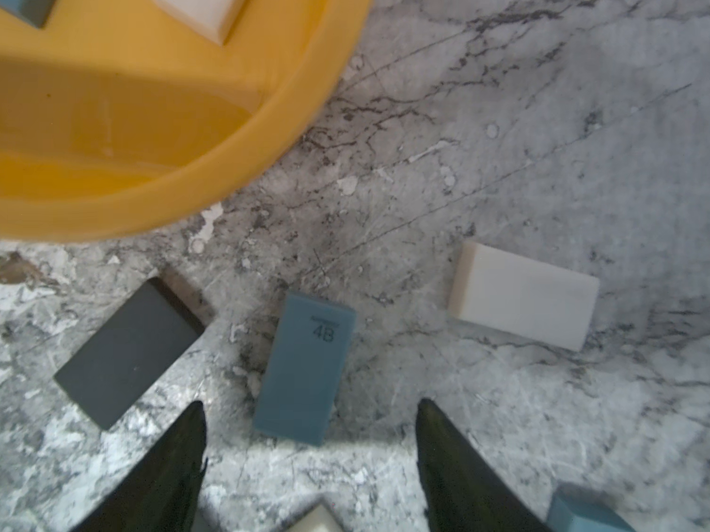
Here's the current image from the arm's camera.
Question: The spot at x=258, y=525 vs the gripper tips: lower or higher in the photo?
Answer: Lower

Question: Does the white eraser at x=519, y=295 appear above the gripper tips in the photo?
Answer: Yes

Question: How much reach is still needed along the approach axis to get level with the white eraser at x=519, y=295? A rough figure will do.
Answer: 3 centimeters

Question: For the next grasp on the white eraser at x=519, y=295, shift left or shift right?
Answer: Right

